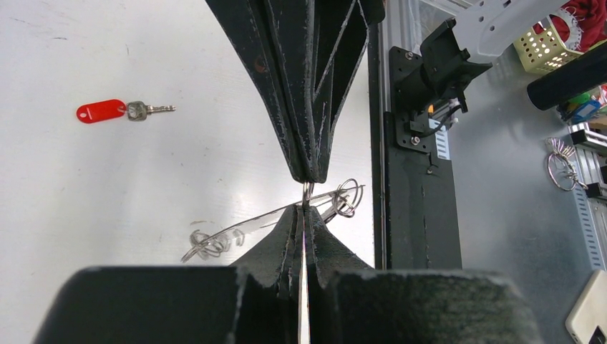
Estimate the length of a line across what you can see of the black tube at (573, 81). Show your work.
True span: about 6.3 cm
Opposite edges: (565, 65), (580, 93)
Apparent span = sqrt((580 - 565)^2 + (93 - 65)^2) = 32 px
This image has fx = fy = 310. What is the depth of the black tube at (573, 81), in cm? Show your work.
Depth = focal length * true span / apparent span = 310 * 6.3 / 32 = 61.0 cm
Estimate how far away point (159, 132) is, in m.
0.366
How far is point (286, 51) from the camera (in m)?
0.112
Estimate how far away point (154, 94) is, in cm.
37.7
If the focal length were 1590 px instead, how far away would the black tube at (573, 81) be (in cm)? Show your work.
Depth = focal length * true span / apparent span = 1590 * 6.3 / 32 = 313.0 cm
